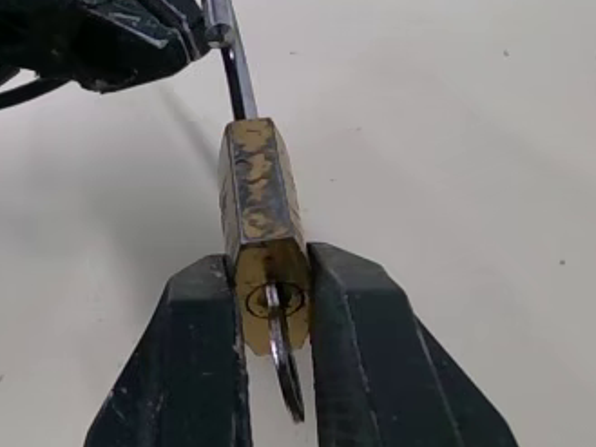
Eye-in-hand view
**Question:** How far does the brass padlock @ 265,214 lie from the point of view of this shot?
**Answer:** 9.9 cm

**Question:** How far is the point at 422,230 from me, looking through this camera?
**Answer:** 22.6 cm

**Question:** How far does the brass padlock @ 265,214 sit from the point at 332,263?
**Answer:** 1.3 cm

